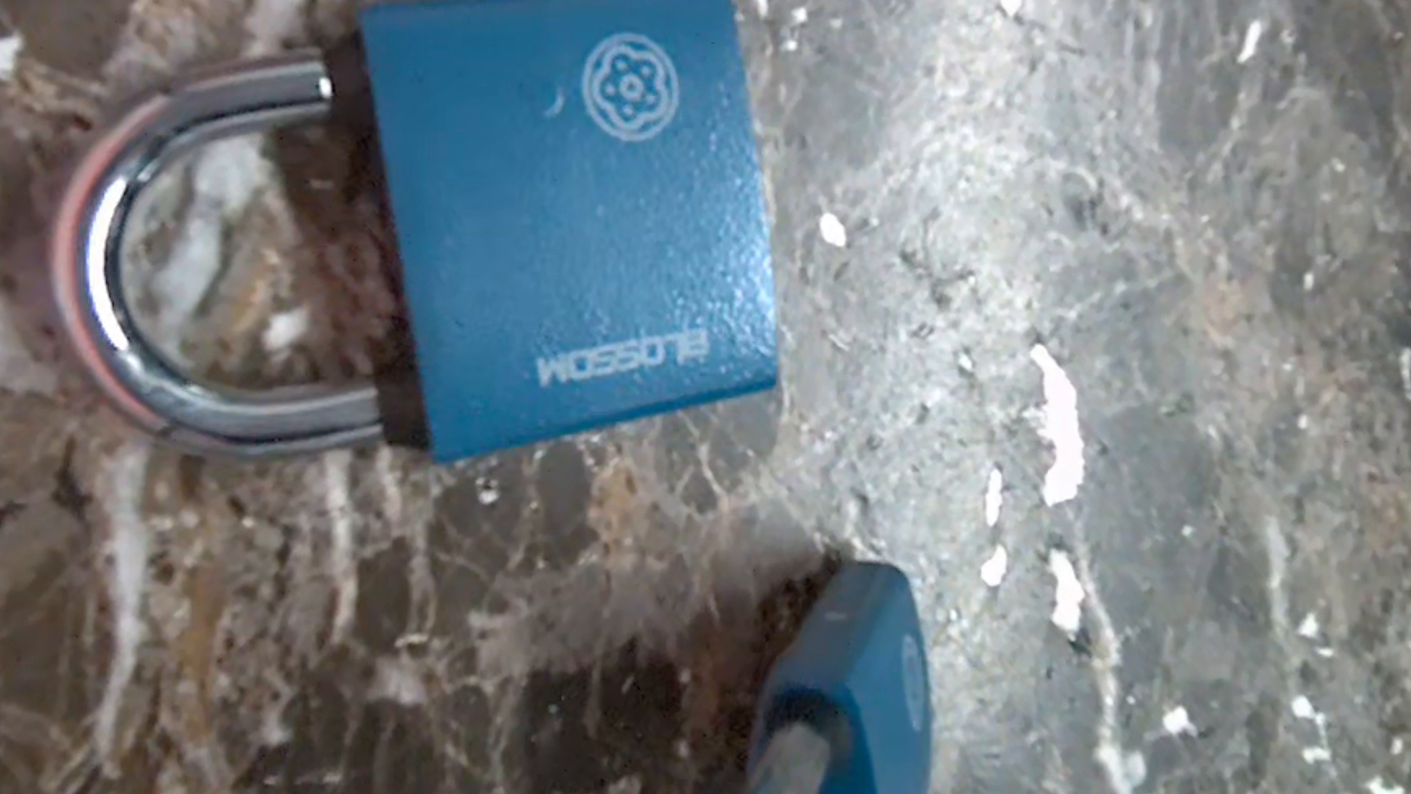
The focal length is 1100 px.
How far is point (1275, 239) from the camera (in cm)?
16.4
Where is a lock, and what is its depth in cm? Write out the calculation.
Position in the image: (565, 116)
Endpoints: (51, 284), (760, 183)
Size in the image = sqrt((760 - 51)^2 + (284 - 183)^2) = 716 px
Physical size: about 7.0 cm
Depth = focal length * physical size / size in the image = 1100 * 7.0 / 716 = 10.8 cm
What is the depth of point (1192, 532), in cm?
16.2
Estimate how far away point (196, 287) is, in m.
0.116
